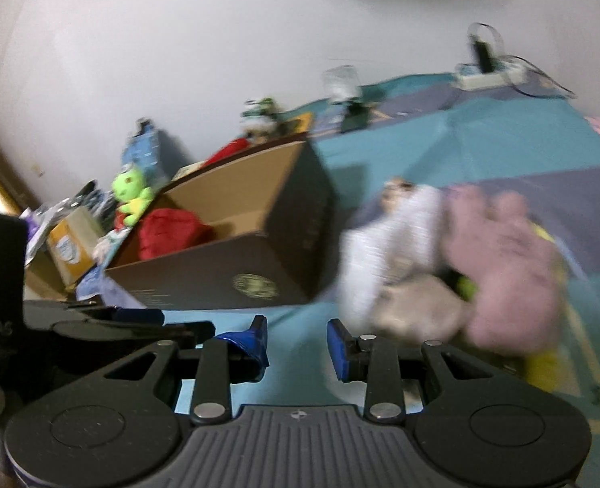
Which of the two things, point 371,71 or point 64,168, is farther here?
point 64,168

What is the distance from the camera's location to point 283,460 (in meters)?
0.04

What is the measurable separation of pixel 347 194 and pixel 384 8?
462 mm

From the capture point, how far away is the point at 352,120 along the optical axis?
607 mm

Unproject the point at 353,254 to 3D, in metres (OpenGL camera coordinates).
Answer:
(0.036, -0.007, -0.200)

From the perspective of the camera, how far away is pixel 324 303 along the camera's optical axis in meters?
0.31

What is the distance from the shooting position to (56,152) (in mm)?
1067

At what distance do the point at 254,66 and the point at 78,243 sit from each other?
2.455 ft

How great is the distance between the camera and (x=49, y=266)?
0.86m

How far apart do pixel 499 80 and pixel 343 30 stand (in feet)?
1.19

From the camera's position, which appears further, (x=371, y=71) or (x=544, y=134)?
(x=371, y=71)

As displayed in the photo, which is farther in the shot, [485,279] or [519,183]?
[519,183]

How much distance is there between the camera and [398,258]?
0.614 ft

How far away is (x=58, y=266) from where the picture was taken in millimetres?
782

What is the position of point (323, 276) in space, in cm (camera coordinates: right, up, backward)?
(2.6, -3.6, -33.5)

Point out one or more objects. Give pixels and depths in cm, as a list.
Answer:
- power strip (485, 79): 45.6 cm
- white plush (388, 246): 19.0 cm
- box (220, 270): 30.5 cm
- pink plush (509, 262): 15.9 cm
- beige plush (420, 310): 16.2 cm

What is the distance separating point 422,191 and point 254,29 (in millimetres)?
631

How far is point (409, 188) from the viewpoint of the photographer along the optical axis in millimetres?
260
